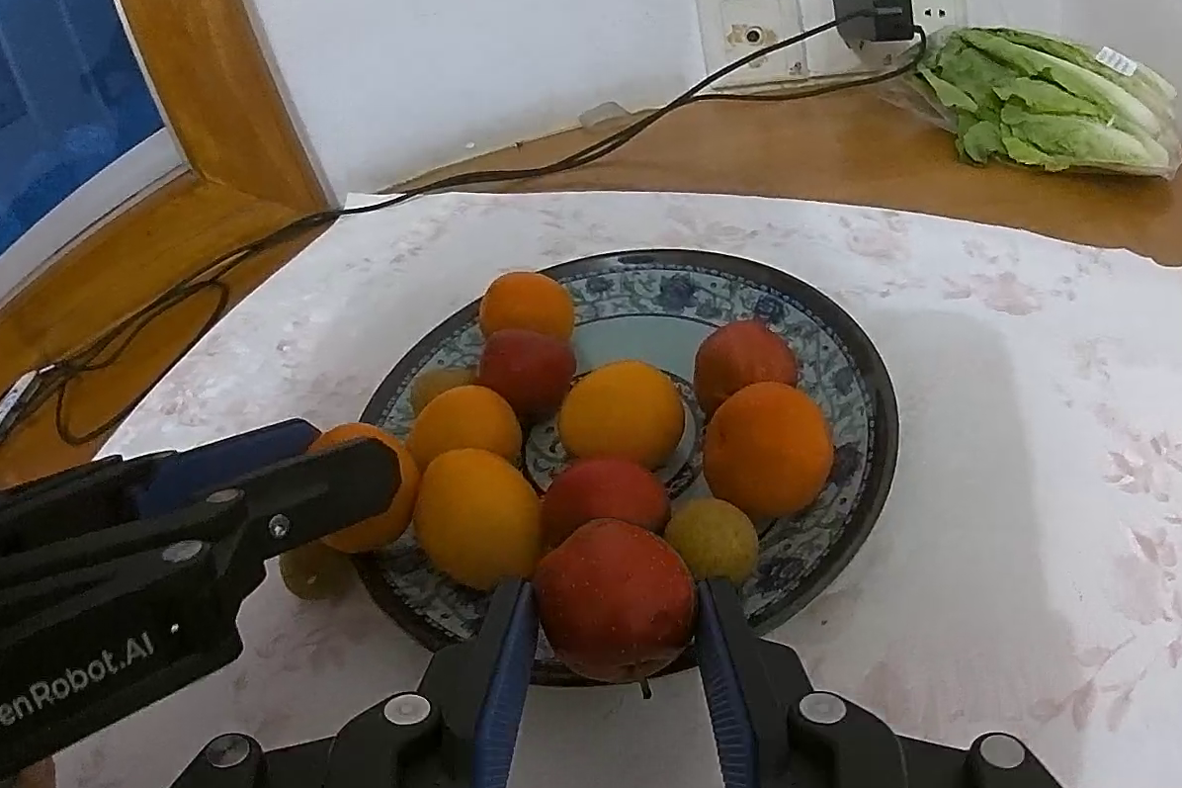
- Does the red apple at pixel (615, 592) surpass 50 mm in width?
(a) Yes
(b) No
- (b) No
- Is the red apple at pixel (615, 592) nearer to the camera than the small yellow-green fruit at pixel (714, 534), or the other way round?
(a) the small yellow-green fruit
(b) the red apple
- (b) the red apple
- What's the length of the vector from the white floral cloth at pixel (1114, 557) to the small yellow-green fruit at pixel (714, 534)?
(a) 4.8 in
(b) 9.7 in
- (a) 4.8 in
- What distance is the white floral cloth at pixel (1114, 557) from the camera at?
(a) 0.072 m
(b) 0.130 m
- (b) 0.130 m
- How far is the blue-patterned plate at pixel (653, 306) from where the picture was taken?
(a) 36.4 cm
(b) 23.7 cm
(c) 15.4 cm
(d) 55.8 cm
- (b) 23.7 cm
